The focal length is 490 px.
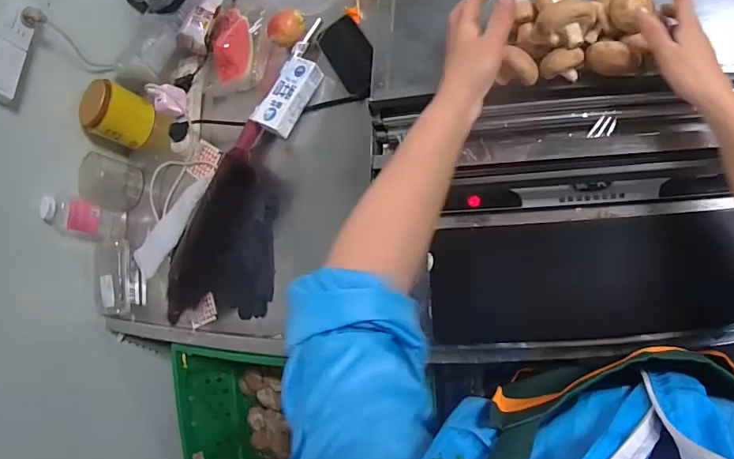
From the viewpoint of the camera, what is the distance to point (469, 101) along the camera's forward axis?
39.1 cm

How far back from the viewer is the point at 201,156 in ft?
2.762

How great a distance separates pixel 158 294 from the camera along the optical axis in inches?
33.83

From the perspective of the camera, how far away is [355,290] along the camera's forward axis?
36.1cm

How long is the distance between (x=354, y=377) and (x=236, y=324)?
50.5 centimetres

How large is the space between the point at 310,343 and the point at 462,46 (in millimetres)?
273

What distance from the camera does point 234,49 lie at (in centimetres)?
78.0

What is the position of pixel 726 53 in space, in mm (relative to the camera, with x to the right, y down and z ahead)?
(346, -174, 359)

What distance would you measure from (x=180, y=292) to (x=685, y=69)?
0.722 meters

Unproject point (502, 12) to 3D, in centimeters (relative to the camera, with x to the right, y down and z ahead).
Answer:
(10.7, -18.3, 36.9)

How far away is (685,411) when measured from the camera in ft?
0.740

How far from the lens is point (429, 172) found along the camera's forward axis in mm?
386

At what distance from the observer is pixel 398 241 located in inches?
14.90

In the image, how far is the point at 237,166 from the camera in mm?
692

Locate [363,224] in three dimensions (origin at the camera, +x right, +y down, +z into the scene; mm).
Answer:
(-3, -4, 382)
